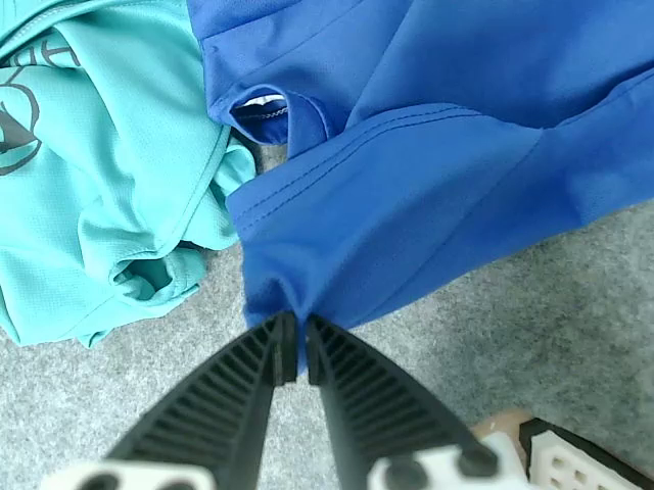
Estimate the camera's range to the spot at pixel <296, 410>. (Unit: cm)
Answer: 24.0 centimeters
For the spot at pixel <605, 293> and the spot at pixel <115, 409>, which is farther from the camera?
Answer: the spot at pixel <115, 409>
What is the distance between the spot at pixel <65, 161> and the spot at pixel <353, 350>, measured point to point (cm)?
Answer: 18.3 centimeters
